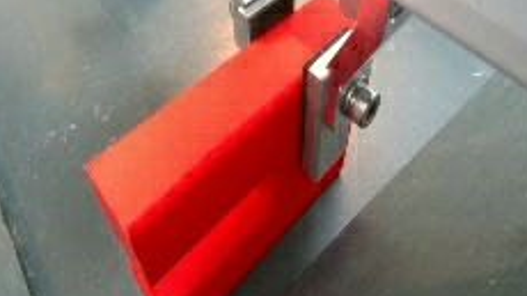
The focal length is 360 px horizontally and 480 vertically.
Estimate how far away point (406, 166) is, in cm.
17.0
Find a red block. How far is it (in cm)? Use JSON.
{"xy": [198, 193], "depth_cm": 10.9}
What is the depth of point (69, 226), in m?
0.162
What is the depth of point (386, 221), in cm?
13.7
